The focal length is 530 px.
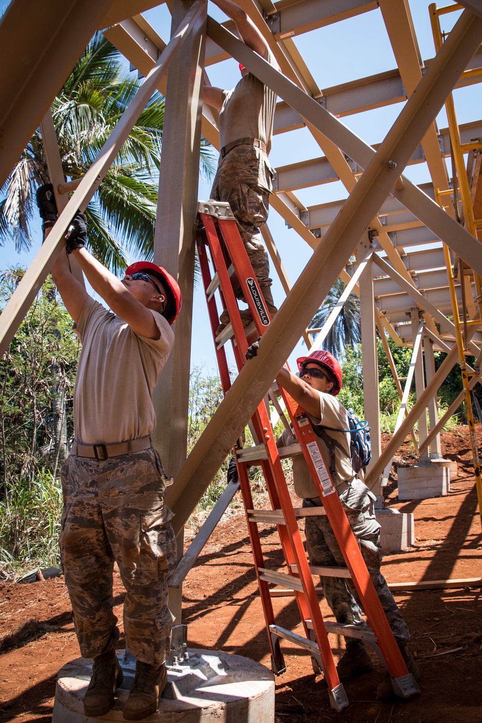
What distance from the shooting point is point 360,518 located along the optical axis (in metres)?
3.46

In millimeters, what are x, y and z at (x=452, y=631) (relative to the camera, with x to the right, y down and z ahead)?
(1603, 2044, 3984)

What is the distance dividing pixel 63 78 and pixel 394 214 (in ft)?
21.5

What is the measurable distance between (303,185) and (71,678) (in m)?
5.80

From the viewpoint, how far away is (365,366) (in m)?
6.67

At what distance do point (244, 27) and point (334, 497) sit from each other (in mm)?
2833

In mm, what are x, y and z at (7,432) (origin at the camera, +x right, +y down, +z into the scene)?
(-4130, 1249, 9312)

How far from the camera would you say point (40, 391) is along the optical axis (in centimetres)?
967

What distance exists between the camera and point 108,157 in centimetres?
207

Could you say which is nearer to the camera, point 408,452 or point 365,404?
point 365,404

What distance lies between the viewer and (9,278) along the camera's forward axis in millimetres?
9375

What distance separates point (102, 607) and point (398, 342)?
12.3 metres

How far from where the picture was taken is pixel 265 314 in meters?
2.94

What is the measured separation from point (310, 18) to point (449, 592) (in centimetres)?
530

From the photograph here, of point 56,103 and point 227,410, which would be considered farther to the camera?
point 56,103

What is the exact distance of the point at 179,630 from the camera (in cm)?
253

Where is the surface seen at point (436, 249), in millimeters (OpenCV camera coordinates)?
(3212, -1829, 8633)

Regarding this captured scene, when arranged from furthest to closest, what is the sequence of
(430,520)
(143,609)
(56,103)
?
(56,103) > (430,520) > (143,609)

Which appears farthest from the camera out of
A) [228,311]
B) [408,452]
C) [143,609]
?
[408,452]

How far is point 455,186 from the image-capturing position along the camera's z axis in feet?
17.1

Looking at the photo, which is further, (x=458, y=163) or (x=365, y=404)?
(x=365, y=404)

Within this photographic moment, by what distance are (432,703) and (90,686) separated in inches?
73.9

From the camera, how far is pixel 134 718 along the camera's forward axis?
6.60ft
